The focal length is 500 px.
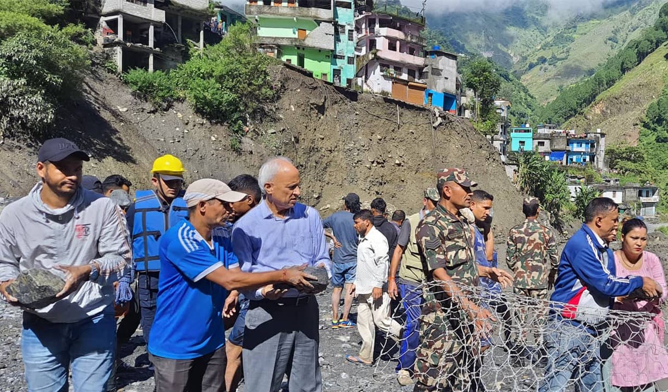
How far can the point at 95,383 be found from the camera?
2.94 m

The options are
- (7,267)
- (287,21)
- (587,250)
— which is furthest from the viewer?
(287,21)

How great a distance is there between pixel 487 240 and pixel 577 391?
2.17 meters

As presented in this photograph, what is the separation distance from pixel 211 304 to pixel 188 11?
26647mm

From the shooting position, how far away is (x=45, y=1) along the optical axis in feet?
63.4

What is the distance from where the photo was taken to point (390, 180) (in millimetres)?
27953

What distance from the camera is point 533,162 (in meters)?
37.0

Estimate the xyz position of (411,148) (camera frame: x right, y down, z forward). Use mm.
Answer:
(4539, -2791, 29531)

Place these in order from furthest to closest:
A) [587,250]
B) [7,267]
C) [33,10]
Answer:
[33,10] > [587,250] > [7,267]

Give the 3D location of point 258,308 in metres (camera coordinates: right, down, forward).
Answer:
(-0.49, 0.72, 3.23)

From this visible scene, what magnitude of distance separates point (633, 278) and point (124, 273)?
348cm

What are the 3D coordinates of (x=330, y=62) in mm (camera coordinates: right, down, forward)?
(-248, -9108, 34125)

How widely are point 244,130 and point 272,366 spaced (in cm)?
2110

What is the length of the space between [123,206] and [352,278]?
3233mm

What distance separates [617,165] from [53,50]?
67789 mm

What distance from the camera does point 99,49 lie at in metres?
22.4

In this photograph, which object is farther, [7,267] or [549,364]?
[549,364]

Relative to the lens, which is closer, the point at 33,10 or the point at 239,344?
the point at 239,344

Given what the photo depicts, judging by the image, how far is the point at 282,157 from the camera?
3.47 metres

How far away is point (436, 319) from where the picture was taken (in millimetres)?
3848

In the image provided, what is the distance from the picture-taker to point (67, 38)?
17688 mm

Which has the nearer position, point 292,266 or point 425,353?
point 292,266

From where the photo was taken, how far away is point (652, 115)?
262 feet
